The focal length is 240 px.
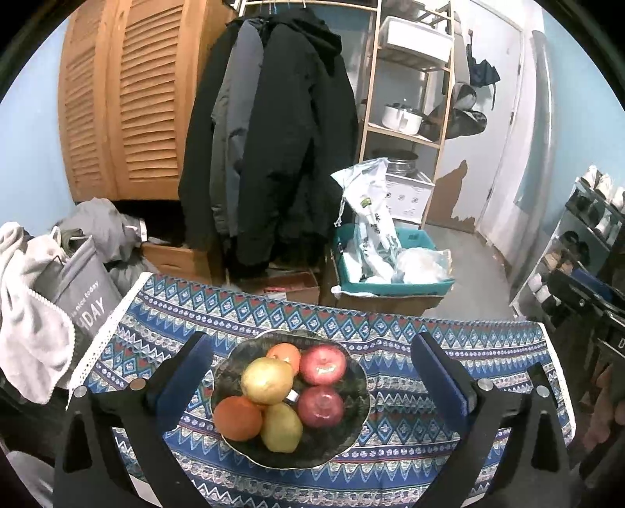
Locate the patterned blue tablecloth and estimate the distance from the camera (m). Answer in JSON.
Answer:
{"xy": [410, 441], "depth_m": 0.278}

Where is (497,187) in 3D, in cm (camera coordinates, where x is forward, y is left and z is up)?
(141.5, -149.1, 60.8)

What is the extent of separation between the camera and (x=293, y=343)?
1.404 ft

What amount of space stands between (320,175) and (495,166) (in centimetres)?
168.9

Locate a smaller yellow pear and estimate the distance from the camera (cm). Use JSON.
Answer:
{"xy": [281, 426], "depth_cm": 26.9}

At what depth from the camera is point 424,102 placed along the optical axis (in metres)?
0.800

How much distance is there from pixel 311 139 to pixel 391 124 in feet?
1.210

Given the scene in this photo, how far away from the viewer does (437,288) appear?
63.7 cm

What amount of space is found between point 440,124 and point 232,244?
2.765 ft

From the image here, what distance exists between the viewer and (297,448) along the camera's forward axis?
11.20 inches

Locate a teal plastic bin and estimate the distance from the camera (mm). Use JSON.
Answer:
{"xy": [390, 287], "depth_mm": 612}

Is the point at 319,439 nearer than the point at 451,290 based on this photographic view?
Yes

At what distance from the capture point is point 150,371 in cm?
34.1

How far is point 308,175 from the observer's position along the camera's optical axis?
0.625 meters

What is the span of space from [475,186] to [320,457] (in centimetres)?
197.8

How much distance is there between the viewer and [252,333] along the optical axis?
446mm

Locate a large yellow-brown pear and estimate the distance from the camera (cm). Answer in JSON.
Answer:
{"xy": [268, 380], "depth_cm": 29.3}

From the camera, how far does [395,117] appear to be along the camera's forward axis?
68.5cm

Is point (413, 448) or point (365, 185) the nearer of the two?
point (413, 448)

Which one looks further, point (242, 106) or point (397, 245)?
point (397, 245)

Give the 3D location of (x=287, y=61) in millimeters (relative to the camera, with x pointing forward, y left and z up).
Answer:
(420, 55, 484)

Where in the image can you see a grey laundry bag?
(84,296)
